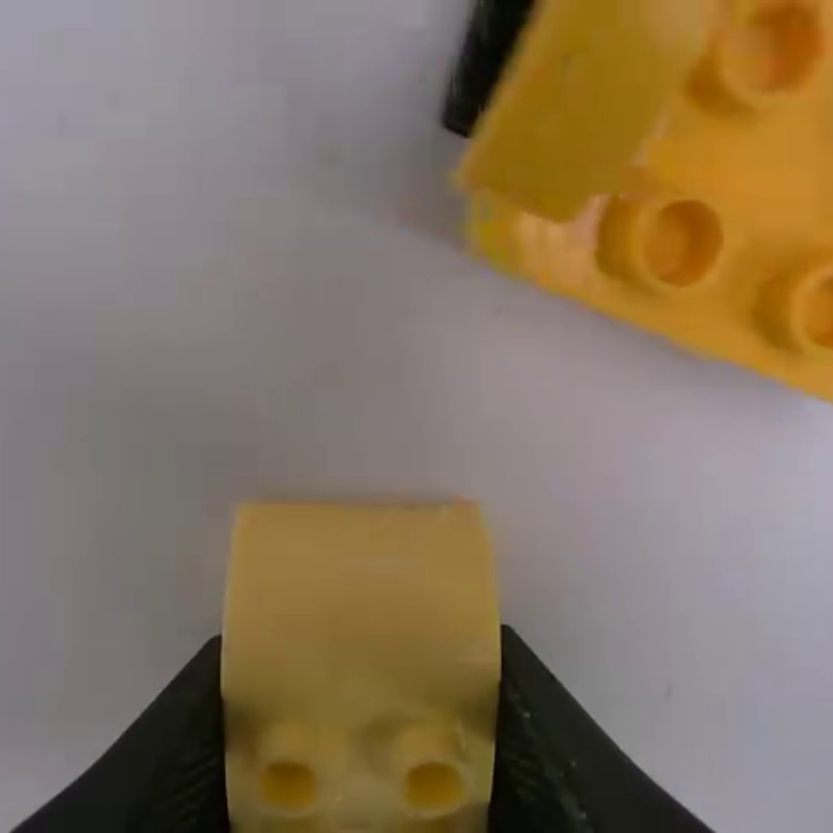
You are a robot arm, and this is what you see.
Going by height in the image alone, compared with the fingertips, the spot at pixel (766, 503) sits higher.
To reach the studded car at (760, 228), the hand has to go right.
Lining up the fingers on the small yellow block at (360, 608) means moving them 0 cm left and 2 cm up.
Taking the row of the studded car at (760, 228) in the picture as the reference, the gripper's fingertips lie below it.
